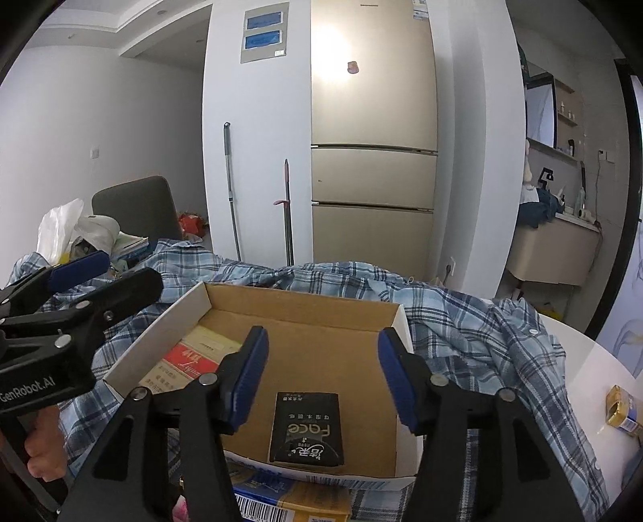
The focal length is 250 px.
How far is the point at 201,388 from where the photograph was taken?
0.222 ft

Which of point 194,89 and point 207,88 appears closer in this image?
point 207,88

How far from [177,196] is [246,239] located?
5.731 feet

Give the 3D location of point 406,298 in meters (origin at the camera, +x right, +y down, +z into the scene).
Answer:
(0.107, 0.038, 0.295)

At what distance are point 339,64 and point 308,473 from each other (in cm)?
114.5

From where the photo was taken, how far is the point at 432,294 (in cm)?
27.5

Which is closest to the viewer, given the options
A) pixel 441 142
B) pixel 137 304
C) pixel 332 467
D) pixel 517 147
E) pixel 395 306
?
pixel 137 304

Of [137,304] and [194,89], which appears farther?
[194,89]

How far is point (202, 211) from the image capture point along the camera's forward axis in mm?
3196

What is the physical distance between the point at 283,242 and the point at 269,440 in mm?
1601

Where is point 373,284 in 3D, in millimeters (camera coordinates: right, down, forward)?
(69, 21, 320)

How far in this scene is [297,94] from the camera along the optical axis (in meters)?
1.249

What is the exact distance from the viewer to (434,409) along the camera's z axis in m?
0.060

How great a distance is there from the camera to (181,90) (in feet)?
7.314

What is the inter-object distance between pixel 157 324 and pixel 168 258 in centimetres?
21.4

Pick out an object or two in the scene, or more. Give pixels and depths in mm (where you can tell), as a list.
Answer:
- small gold jar (621,409)
- open cardboard box (302,309): 274 mm
- grey chair (137,204): 687 mm
- barcoded carton (289,498)
- red-and-cream cigarette pack (193,357): 209 mm
- black tissue pack (308,430): 141 mm

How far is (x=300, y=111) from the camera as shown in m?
1.298

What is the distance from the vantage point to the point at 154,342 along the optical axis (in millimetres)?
196
